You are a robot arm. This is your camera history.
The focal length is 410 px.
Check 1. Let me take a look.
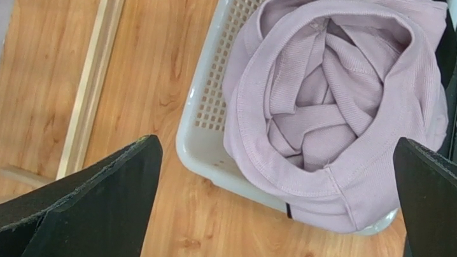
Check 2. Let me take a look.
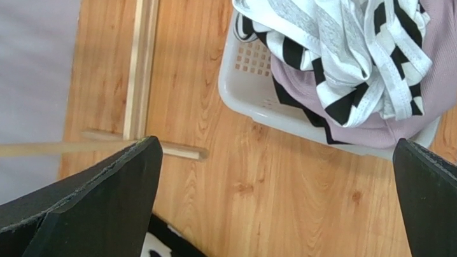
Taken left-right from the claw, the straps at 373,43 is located 69 mm to the right.
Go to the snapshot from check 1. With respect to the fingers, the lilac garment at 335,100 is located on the right.
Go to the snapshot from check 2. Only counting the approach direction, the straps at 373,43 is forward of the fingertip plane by 146 mm.
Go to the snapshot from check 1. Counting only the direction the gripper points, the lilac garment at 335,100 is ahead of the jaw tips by 145 mm.
